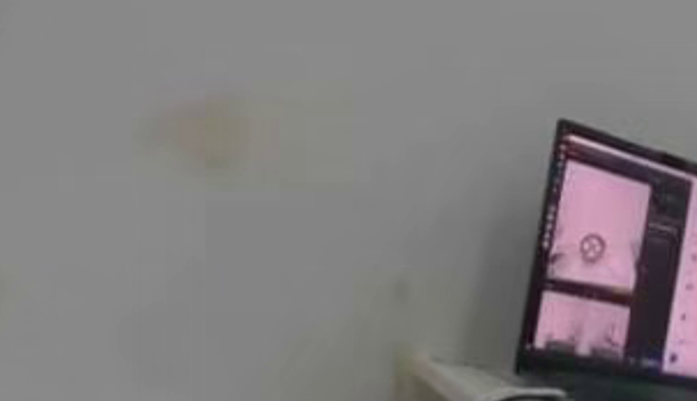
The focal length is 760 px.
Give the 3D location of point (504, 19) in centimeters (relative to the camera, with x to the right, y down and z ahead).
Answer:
(16.7, -19.2, 80.6)

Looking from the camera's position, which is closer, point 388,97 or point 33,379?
point 33,379

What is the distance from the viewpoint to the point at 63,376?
0.70m

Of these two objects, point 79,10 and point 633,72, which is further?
point 633,72

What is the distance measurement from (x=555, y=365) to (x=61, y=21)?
531 mm

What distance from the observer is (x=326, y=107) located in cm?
76.0

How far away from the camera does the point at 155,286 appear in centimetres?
72.1

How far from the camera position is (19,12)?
27.53 inches

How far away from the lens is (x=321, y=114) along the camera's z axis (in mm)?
759

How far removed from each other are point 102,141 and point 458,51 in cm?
34.6

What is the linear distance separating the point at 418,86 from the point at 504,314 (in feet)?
0.85

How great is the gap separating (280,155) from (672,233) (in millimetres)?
416

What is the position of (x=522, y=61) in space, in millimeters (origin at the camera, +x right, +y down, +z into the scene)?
(188, -150, 811)

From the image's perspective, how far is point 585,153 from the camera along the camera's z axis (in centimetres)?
74.1

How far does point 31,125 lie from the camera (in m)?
0.70

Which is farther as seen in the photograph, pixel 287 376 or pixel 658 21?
pixel 658 21

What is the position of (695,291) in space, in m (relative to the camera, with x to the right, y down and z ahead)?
(0.383, 0.099, 0.783)

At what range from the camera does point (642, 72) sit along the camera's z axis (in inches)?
33.31

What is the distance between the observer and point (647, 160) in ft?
2.52

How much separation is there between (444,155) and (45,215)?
365 mm

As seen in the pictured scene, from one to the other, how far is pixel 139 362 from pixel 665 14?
675 millimetres
